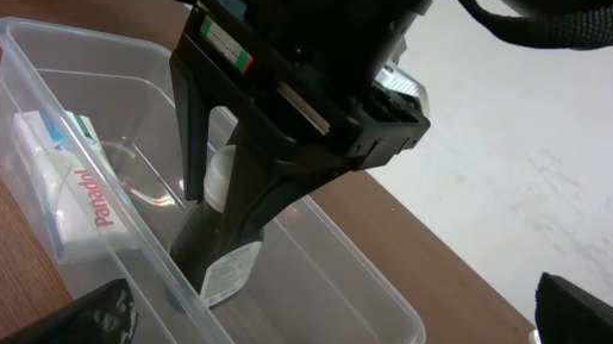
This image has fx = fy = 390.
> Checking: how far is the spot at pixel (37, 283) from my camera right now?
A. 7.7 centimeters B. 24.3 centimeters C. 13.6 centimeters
B
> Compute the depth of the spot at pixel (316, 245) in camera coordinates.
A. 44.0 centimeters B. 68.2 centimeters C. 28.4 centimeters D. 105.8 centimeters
C
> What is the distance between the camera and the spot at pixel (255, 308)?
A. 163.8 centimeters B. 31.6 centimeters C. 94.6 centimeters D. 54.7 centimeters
B
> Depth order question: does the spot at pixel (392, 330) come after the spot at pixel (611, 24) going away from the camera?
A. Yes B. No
A
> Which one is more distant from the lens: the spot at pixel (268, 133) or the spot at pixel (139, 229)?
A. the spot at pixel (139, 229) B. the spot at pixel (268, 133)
A
